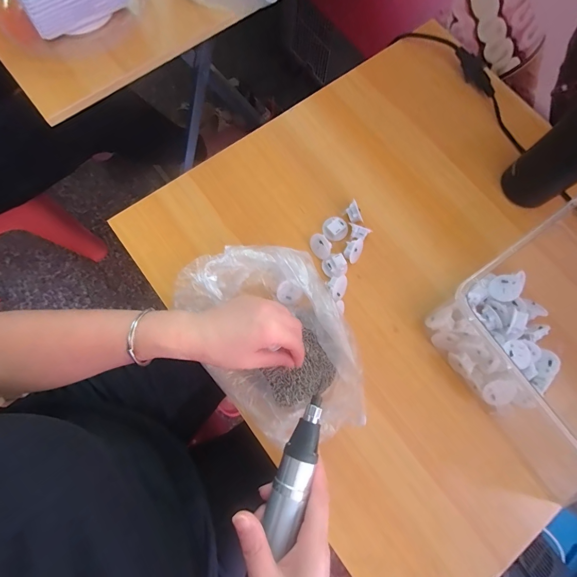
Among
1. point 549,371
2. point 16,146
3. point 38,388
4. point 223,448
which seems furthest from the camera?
point 16,146

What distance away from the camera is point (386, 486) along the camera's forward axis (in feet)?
1.216

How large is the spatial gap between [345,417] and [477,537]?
0.211 metres

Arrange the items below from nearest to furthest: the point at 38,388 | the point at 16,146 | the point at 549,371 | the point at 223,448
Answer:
the point at 38,388
the point at 549,371
the point at 223,448
the point at 16,146

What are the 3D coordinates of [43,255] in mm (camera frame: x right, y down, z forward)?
(-734, -100, 966)

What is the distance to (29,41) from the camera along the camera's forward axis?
17.78 inches

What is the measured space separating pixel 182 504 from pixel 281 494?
115 millimetres

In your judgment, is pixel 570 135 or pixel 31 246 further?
pixel 31 246

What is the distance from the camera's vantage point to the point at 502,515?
364 mm

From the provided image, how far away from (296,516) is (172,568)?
0.096m

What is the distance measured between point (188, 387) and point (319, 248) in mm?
263

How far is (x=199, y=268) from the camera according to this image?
0.366m

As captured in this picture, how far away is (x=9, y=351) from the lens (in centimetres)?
28.7

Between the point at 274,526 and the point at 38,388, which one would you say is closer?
the point at 274,526

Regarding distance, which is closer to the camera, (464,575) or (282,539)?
(282,539)

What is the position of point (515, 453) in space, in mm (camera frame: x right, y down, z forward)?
(265, 193, 376)

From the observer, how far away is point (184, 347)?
29.8cm

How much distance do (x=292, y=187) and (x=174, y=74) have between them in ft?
2.724

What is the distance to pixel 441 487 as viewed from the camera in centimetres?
37.2

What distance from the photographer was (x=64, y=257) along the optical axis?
957 millimetres

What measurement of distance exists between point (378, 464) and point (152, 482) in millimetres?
244

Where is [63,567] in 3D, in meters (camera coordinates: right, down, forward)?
(-0.125, 0.155, 0.179)

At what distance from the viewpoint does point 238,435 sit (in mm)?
463
